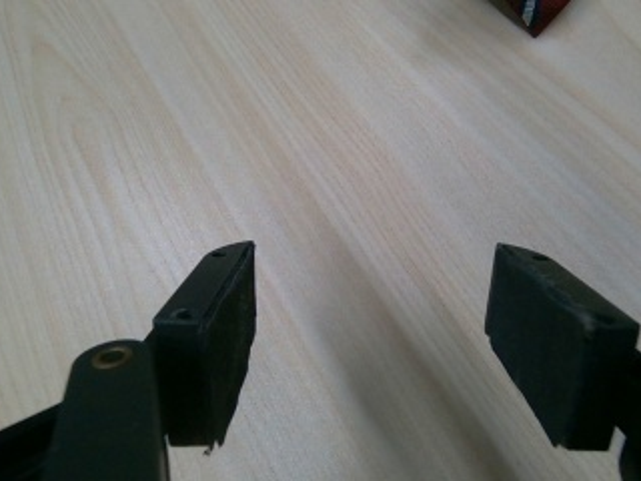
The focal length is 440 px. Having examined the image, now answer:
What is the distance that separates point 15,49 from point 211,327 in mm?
208

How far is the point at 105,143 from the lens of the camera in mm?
176

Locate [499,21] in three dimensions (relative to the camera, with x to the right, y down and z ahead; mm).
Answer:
(65, -79, 155)

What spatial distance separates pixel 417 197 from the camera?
14.4cm

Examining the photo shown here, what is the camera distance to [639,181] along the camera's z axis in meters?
0.131

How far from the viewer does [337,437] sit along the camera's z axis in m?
0.129

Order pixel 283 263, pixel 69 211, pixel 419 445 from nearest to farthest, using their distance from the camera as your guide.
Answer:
1. pixel 419 445
2. pixel 283 263
3. pixel 69 211

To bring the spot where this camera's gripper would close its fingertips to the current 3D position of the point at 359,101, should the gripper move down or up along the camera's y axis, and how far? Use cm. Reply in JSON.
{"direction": "up", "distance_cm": 5.7}

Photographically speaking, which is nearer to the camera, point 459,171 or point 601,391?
point 601,391

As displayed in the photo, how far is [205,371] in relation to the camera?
6.7cm

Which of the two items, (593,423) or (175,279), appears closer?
(593,423)

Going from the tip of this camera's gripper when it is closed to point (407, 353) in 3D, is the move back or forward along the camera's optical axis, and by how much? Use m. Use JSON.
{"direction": "forward", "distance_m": 0.019}

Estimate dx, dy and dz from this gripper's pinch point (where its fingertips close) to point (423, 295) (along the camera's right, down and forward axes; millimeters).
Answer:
(21, 11, 23)

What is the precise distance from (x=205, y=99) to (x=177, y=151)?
0.078 feet

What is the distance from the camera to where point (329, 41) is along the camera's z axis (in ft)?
0.548

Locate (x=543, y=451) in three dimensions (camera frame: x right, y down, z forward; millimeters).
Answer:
(61, 58, 117)

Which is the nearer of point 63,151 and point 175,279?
point 175,279

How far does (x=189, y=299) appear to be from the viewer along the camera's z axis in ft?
0.240

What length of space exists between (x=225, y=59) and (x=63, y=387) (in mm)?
136

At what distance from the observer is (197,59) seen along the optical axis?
178 mm

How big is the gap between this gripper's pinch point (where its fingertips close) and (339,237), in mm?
35

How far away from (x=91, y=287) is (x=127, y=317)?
0.020 meters

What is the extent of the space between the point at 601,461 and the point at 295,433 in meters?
0.080

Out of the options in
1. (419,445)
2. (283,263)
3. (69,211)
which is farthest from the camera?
(69,211)

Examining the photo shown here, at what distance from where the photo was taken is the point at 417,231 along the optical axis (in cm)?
14.1

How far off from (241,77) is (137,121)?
0.046m

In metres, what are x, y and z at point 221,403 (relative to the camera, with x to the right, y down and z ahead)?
(-0.017, 0.028, 0.074)
